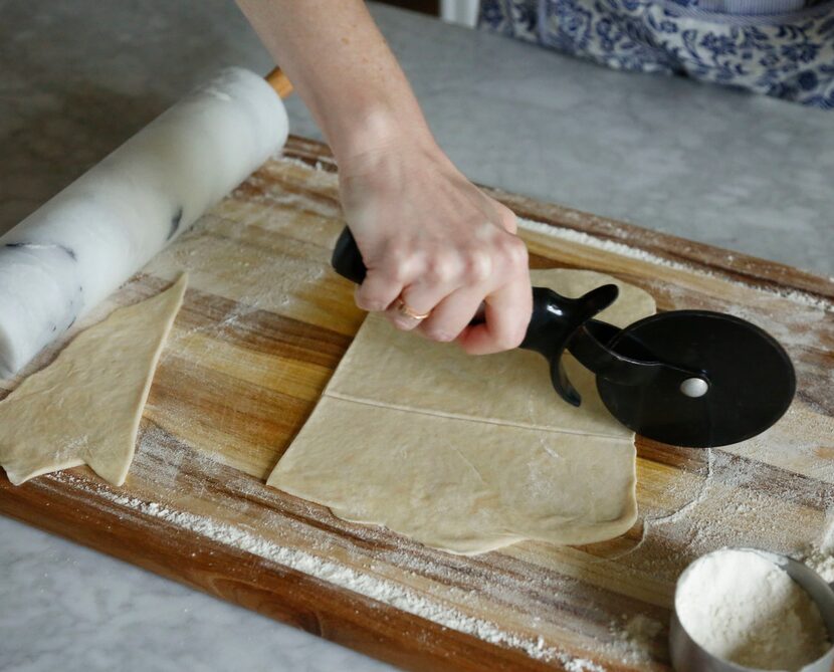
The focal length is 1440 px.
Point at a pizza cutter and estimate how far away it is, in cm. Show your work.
Position in the image: (653, 365)
Edge pixels: (332, 260), (786, 405)
Size in pixels = √((786 - 332)² + (405 - 260)²) = 477 px
True size ≈ 21.9 cm
Depth = focal length · true size / size in pixels = 1440 · 21.9 / 477 = 66.1 cm
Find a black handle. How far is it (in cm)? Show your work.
Position in the image: (542, 326)
Edge pixels: (334, 251), (635, 363)
Size in pixels = √((635 - 334)² + (363 - 251)²) = 321 px
True size ≈ 15.0 cm
Depth = focal length · true size / size in pixels = 1440 · 15.0 / 321 = 67.3 cm
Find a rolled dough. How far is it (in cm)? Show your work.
Position in the image: (469, 441)
Edge pixels: (285, 453), (632, 438)
Size in pixels = √((632 - 285)² + (453 - 438)²) = 347 px
True size ≈ 16.5 cm
Depth = focal length · true size / size in pixels = 1440 · 16.5 / 347 = 68.5 cm
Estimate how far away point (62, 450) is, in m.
0.683
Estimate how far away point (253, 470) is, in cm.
68.2
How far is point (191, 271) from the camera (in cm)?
78.6
